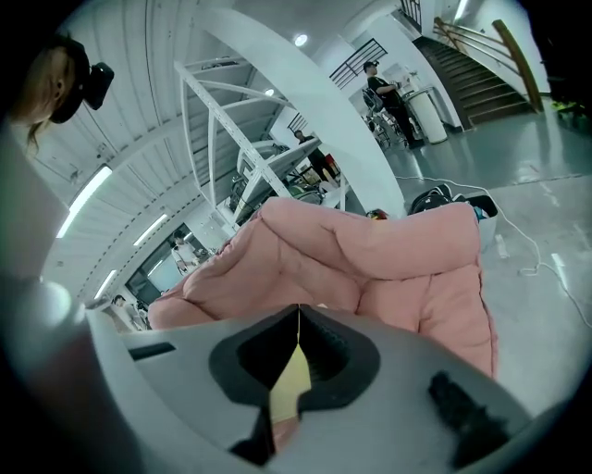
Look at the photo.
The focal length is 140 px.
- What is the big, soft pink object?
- It looks like a padded cushion or soft seat.
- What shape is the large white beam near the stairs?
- It looks like a curved arc, through the wide-angle lens.
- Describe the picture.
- A fisheye view from a gripper shows a pink padded seat in a large indoor space with a white metal frame, a staircase and several people in the background.
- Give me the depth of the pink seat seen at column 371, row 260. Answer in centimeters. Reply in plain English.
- The camera is 38.9 cm from the pink seat seen at column 371, row 260.
